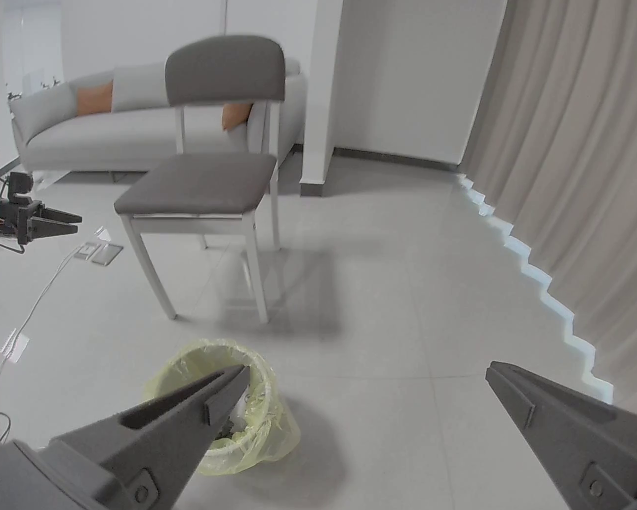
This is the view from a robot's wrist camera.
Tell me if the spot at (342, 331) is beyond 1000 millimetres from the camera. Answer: no
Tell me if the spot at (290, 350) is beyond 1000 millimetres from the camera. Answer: no
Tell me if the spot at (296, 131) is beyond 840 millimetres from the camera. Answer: yes
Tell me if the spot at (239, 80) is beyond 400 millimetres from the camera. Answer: yes
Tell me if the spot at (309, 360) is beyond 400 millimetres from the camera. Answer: yes
